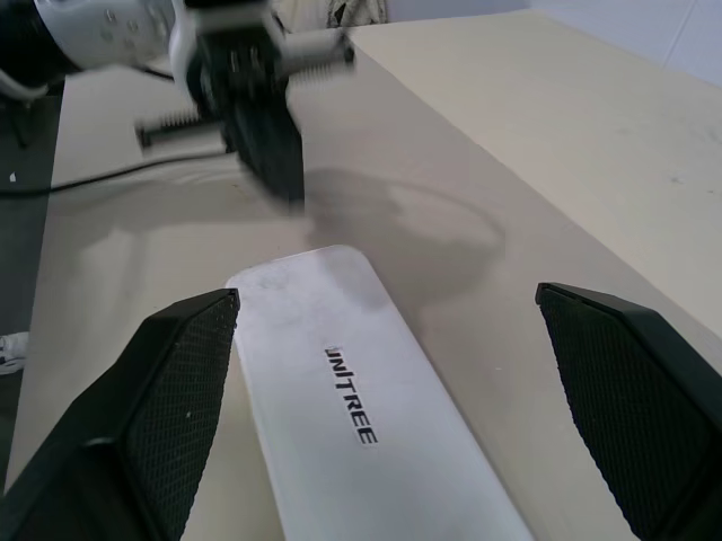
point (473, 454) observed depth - 20.9 cm
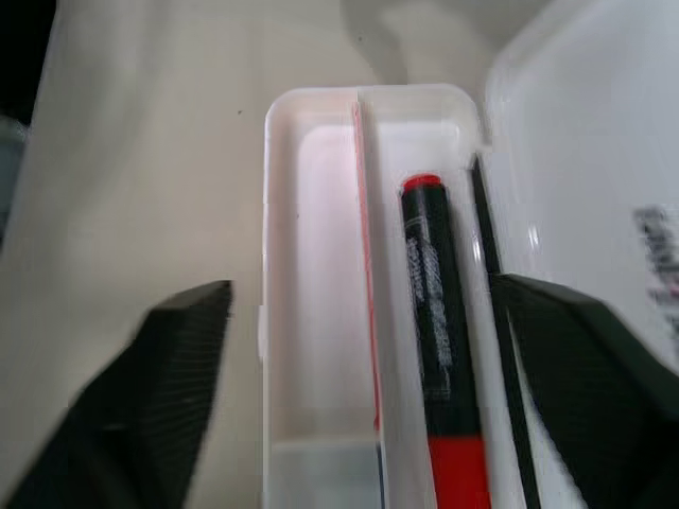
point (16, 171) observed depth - 18.2 cm
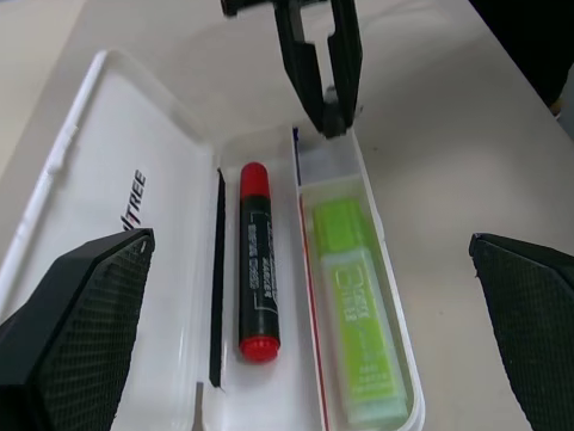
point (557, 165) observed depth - 25.4 cm
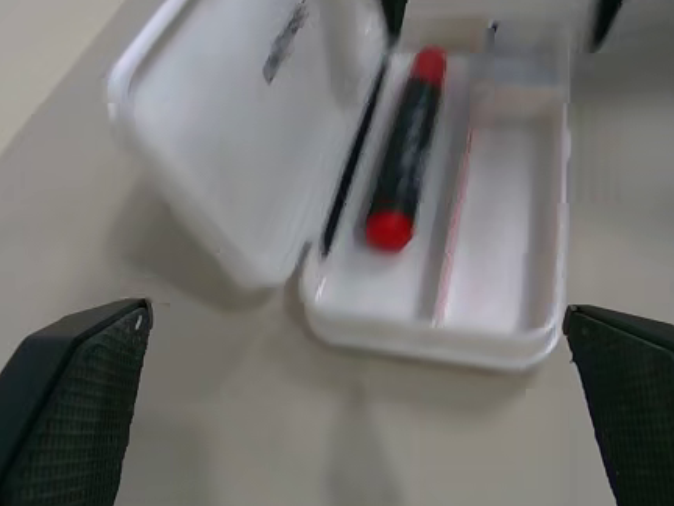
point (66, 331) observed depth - 7.7 cm
